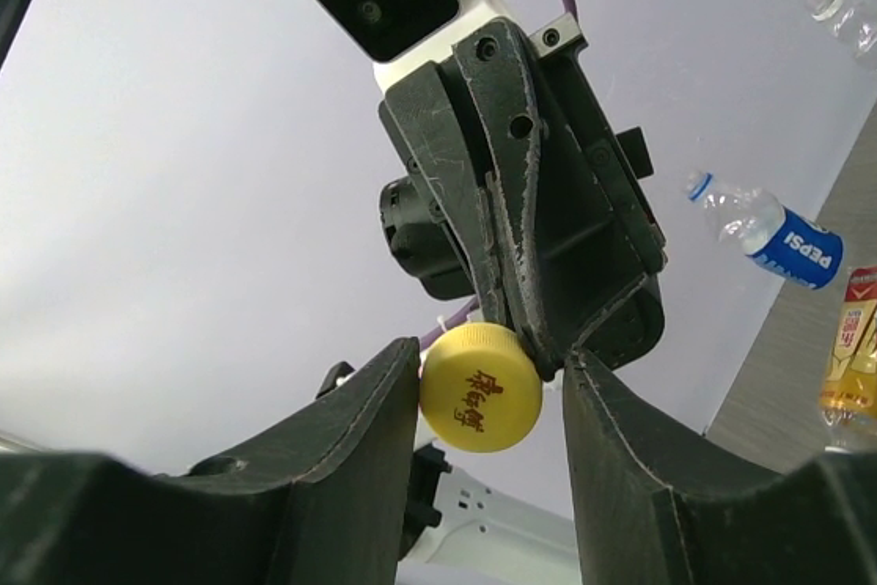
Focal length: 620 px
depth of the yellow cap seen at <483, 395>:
0.139m
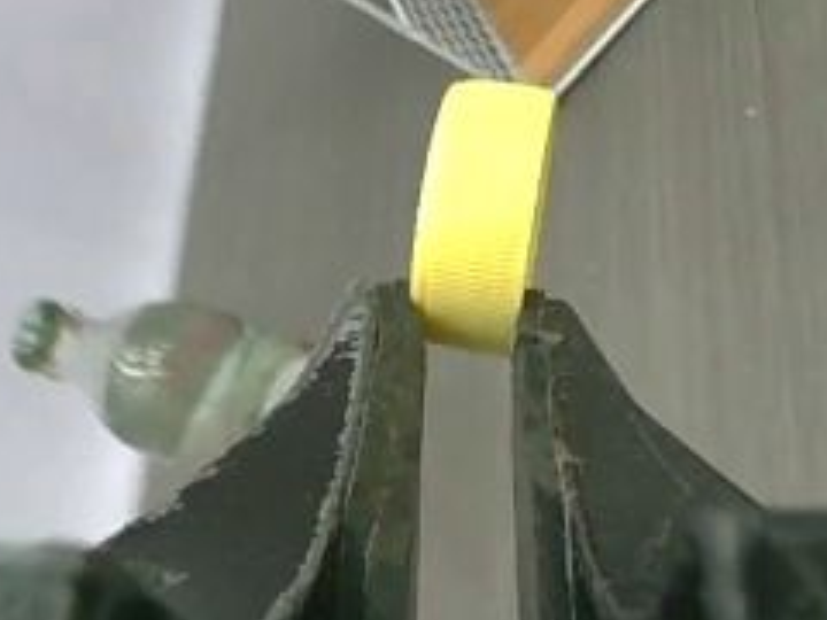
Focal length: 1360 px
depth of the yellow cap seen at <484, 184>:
0.136m
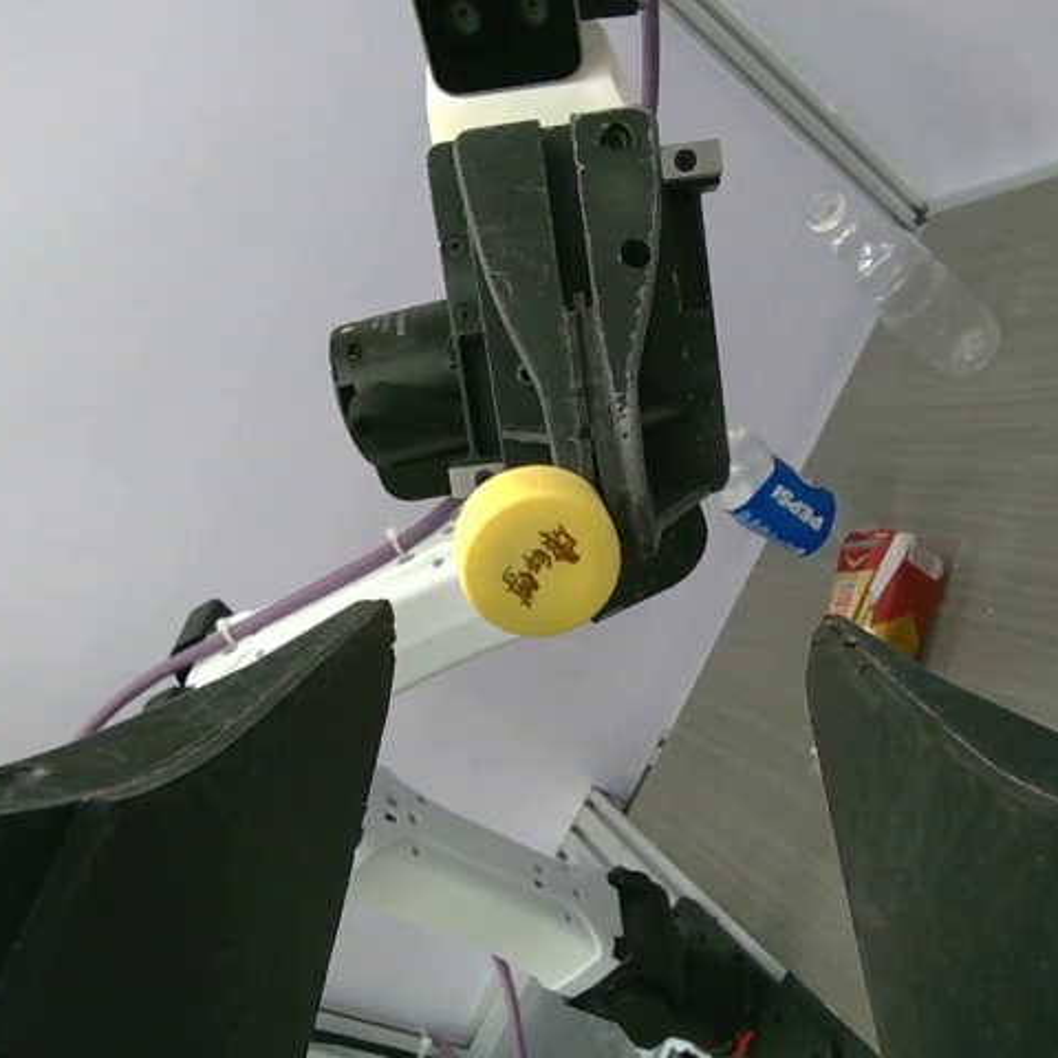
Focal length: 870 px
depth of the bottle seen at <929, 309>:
0.696m
